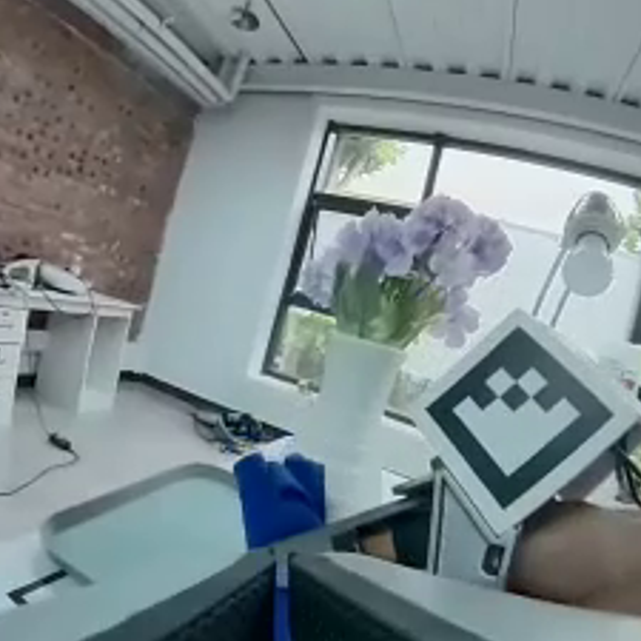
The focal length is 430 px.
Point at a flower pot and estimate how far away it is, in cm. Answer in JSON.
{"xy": [357, 371], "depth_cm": 28.5}
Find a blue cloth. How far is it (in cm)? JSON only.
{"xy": [283, 497], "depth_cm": 23.3}
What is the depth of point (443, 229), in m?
0.25
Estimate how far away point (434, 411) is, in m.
0.16
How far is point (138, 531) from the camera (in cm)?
34.9
